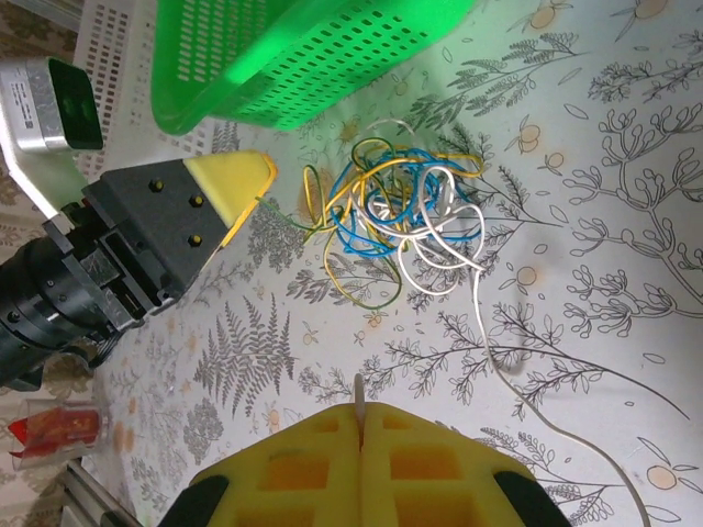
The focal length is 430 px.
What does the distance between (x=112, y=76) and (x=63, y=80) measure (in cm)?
44.4

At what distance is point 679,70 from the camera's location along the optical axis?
16.6 centimetres

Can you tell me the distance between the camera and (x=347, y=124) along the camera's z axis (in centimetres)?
30.6

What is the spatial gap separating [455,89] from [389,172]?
0.212 feet

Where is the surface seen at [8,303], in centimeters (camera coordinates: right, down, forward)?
(-16.9, 2.0, 20.7)

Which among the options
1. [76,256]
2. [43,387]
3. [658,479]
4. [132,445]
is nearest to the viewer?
[658,479]

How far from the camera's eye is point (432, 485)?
60mm

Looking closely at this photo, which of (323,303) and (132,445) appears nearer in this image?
(323,303)

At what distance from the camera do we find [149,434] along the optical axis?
466 mm

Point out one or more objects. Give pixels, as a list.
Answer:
- pale cord [478, 313]
- knot [390, 214]

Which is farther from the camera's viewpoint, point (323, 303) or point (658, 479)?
point (323, 303)

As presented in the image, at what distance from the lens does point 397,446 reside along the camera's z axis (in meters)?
0.071

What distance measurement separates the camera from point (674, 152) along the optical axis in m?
0.163

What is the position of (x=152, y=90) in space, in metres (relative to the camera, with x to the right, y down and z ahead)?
(-0.153, -0.131, 0.321)

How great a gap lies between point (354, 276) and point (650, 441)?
174mm

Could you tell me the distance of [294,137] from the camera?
0.351 metres

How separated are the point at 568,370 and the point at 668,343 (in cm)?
3.8

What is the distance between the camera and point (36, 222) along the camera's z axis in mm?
669
